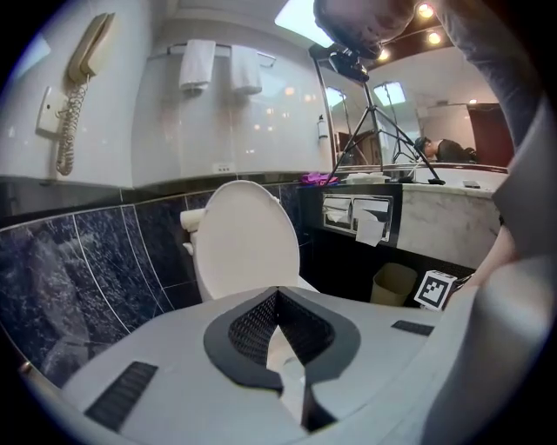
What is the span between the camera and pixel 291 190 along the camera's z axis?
29.22 inches

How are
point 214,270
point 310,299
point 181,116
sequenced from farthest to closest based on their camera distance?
point 181,116 → point 214,270 → point 310,299

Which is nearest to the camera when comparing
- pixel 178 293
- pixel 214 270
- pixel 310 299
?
pixel 310 299

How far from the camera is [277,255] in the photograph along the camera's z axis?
0.469m

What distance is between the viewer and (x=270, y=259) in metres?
0.456

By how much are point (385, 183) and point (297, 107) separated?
0.708m

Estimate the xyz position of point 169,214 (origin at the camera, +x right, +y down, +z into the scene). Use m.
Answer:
(-0.447, -0.028, 0.465)

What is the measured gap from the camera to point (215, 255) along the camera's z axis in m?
0.370

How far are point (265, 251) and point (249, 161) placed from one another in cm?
43.4

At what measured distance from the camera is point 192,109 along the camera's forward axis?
0.421 m

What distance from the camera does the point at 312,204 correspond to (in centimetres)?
68.9

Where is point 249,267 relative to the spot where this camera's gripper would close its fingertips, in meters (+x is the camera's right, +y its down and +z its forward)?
(-0.096, 0.101, 0.310)

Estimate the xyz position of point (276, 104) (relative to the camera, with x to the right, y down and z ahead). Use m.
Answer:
(0.004, -0.663, 0.604)

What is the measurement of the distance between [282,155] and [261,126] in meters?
0.188

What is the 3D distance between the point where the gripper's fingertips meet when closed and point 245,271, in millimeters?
340

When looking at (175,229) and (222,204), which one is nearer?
(222,204)

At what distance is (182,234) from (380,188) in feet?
2.624

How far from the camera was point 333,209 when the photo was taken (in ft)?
1.886

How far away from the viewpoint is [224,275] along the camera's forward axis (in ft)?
1.240

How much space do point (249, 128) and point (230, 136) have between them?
4.37 inches

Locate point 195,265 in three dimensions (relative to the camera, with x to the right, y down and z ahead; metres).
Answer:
(-0.297, 0.166, 0.430)

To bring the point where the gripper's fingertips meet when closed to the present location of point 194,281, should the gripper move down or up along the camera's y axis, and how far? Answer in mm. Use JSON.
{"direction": "down", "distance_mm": 245}

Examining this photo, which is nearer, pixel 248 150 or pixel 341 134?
pixel 248 150

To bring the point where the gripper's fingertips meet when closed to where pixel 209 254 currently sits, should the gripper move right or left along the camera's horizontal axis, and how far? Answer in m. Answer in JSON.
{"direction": "left", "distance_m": 0.205}

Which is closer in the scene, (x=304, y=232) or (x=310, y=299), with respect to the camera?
(x=310, y=299)

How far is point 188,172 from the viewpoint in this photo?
0.478 metres

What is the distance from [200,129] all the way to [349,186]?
0.679 meters
